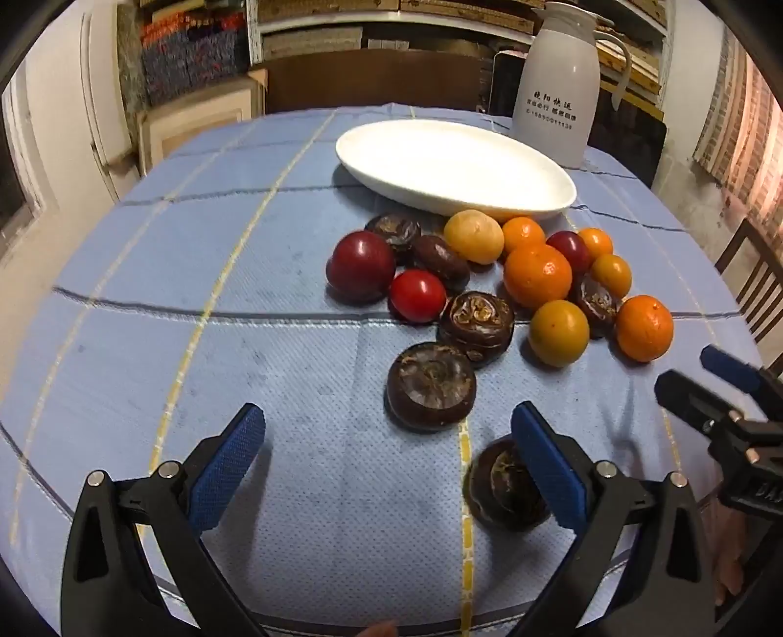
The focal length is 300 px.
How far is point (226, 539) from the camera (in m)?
0.095
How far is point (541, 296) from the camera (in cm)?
16.2
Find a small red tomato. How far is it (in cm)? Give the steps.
Pixel: (417, 296)
Opposite edges: (392, 282), (441, 311)
Apparent span = √((441 - 392)² + (311 - 282)²) = 57 px
Actual span ≈ 3.2 cm
Distance from the camera = focal length · actual span / apparent span = 300 · 3.2 / 57 = 16.8 cm
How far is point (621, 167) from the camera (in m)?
0.418
